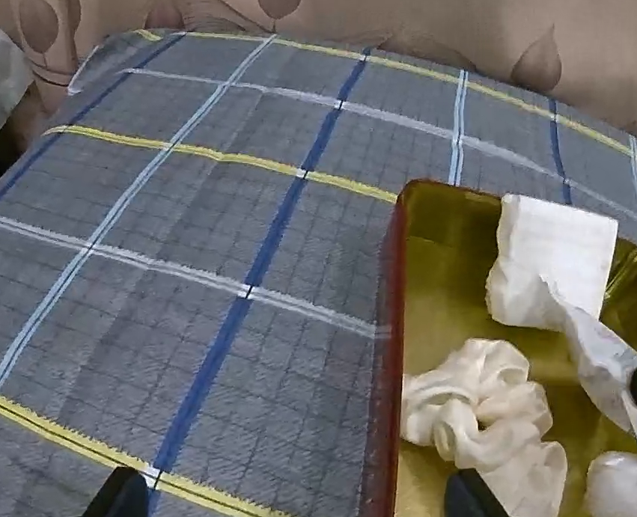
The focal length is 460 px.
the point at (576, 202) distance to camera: 13.8 inches.
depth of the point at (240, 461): 7.2 inches.
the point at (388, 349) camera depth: 7.5 inches.
